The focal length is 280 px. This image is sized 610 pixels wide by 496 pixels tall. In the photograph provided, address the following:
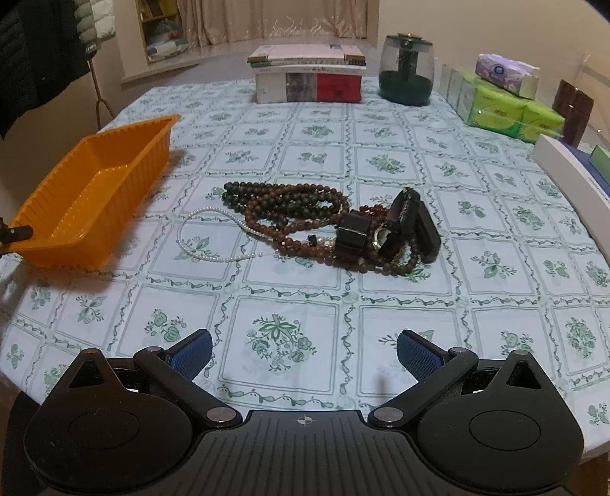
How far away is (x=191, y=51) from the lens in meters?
1.41

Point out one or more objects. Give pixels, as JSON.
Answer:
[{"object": "white box", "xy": [564, 160]}, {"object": "dark glass jar", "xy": [406, 71]}, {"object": "white pearl necklace", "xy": [206, 237]}]

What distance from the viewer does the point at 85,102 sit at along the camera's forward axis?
1.01 metres

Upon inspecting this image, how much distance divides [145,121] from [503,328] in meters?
0.49

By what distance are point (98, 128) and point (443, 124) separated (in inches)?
68.18

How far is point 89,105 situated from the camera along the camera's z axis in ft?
3.44

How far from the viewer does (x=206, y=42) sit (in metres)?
1.50

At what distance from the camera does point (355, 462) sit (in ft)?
0.14

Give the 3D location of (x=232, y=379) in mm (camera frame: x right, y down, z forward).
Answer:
(-50, 80, 181)

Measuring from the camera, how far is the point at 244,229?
0.27 meters

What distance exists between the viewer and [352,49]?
476mm

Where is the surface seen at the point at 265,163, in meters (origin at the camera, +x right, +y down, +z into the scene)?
(-0.050, -0.129, 0.347)

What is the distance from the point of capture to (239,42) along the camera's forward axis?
4.685ft

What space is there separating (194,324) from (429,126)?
1.513ft

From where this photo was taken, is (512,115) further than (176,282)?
Yes

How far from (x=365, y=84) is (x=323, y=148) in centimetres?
36.7

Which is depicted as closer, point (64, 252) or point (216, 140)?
point (64, 252)

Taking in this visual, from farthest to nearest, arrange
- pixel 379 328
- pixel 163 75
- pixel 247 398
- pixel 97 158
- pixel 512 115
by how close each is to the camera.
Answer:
1. pixel 163 75
2. pixel 512 115
3. pixel 97 158
4. pixel 379 328
5. pixel 247 398
